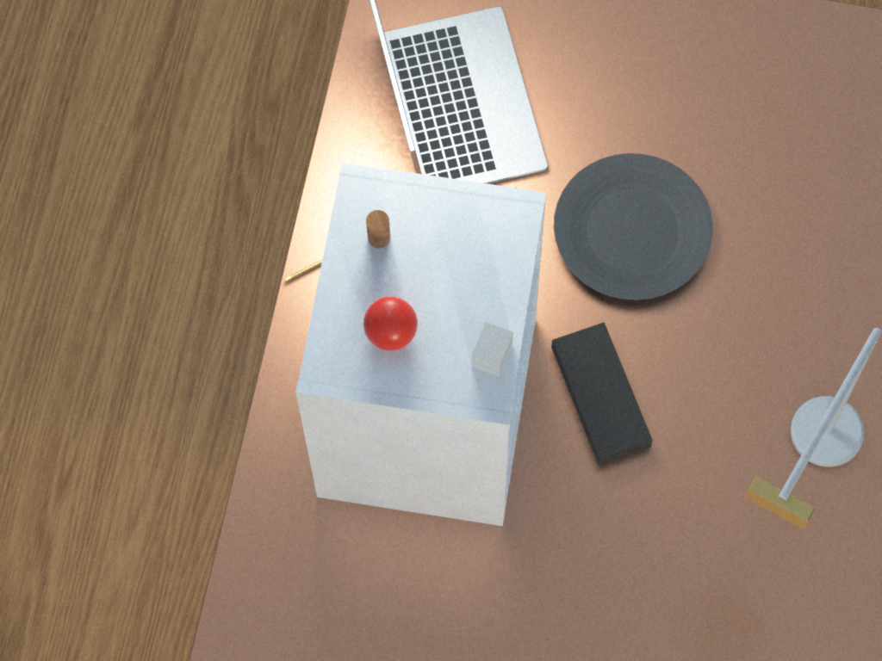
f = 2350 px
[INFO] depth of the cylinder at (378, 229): 3.11 metres
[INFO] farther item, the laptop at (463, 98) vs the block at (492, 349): The laptop
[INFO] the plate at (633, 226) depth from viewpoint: 3.70 metres
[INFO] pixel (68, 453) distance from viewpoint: 4.39 metres
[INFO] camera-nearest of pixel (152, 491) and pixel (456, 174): Pixel (456, 174)
